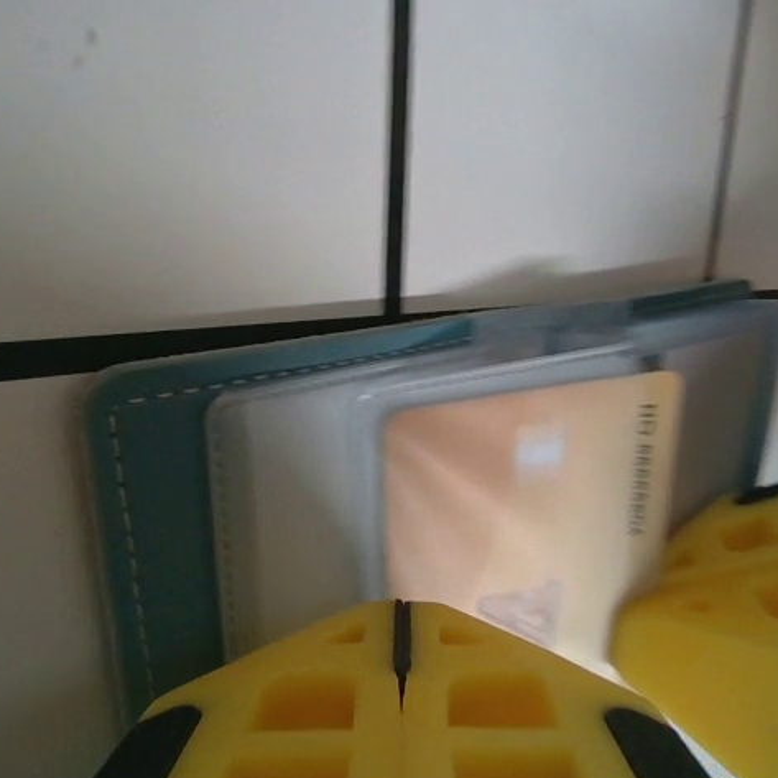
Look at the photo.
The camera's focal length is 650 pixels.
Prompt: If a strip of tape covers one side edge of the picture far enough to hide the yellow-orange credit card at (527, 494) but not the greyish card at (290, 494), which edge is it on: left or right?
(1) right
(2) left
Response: (1)

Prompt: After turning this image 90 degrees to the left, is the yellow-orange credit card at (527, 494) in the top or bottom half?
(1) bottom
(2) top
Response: (2)

